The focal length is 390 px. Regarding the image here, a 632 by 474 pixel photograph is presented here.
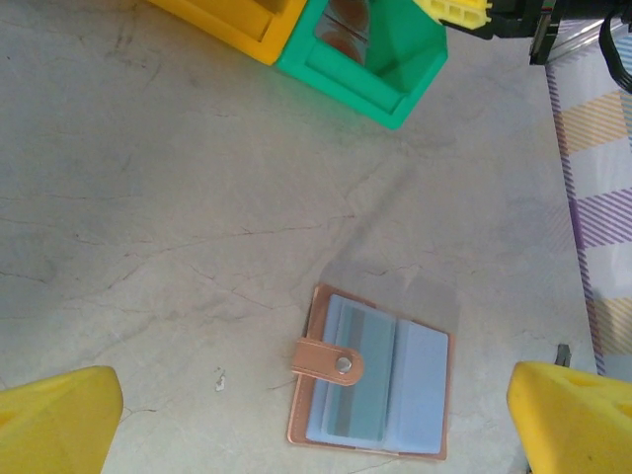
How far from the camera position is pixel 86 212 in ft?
0.65

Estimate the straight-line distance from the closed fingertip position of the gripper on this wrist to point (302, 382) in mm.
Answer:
168

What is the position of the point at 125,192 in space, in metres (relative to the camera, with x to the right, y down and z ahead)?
(-0.101, -0.025, 0.211)

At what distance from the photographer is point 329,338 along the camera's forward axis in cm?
26.5

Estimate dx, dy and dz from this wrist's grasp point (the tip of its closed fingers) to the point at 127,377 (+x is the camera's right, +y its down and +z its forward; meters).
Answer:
(-0.093, 0.035, 0.102)

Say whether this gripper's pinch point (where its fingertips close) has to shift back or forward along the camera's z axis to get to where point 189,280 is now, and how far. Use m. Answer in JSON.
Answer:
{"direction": "forward", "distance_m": 0.130}

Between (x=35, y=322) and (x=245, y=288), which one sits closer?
(x=35, y=322)

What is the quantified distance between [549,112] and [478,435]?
545 millimetres

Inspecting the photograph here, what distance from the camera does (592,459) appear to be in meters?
0.07

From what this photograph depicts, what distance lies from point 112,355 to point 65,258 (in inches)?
2.10

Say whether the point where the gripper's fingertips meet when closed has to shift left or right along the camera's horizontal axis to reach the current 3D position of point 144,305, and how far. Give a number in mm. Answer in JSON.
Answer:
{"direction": "left", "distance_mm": 89}

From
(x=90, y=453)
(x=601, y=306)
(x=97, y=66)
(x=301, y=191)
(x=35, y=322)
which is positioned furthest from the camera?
(x=601, y=306)

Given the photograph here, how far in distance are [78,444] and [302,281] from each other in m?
0.20

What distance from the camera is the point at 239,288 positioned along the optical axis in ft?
0.79

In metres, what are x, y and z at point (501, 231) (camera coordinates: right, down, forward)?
(0.228, -0.008, 0.460)

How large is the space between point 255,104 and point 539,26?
18.9cm

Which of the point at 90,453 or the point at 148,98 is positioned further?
the point at 148,98

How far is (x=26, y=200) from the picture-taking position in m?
0.18

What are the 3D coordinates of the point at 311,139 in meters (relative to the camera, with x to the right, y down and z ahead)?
(0.001, -0.077, 0.302)

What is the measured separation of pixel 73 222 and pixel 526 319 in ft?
1.55

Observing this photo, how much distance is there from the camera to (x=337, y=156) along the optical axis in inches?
12.42

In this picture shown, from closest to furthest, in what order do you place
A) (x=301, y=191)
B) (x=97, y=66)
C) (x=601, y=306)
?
(x=97, y=66) < (x=301, y=191) < (x=601, y=306)

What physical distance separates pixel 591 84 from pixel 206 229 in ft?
2.56

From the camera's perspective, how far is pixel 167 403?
0.666ft

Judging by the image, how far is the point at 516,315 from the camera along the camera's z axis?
44.6 centimetres

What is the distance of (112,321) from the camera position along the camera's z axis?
195 millimetres

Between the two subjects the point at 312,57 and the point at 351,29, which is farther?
the point at 351,29
